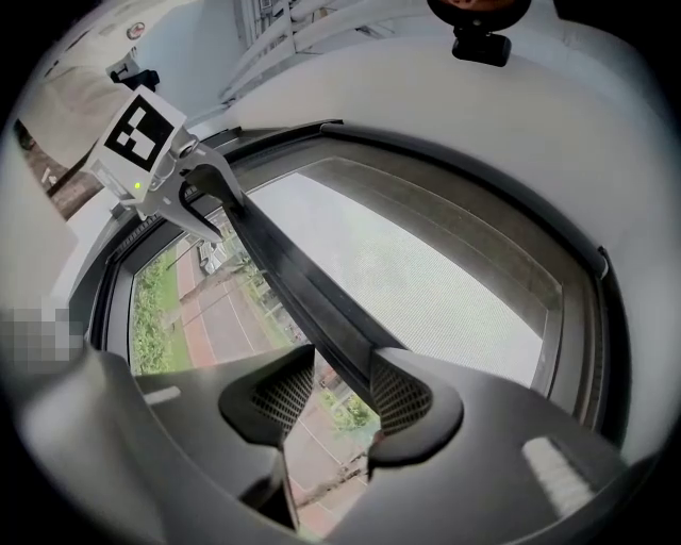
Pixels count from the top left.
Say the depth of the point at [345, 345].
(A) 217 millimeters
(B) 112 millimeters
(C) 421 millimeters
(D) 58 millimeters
(B)
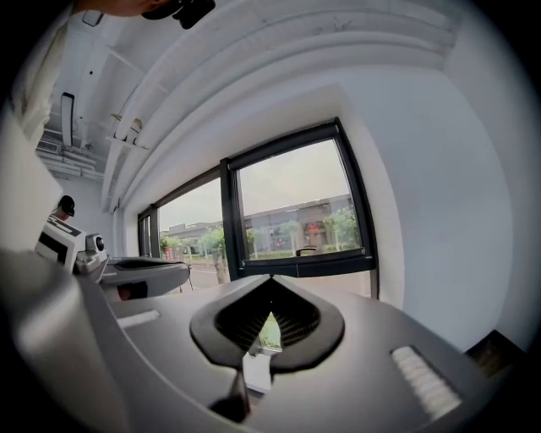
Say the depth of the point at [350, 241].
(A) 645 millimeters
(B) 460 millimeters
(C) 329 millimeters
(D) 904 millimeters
(A)
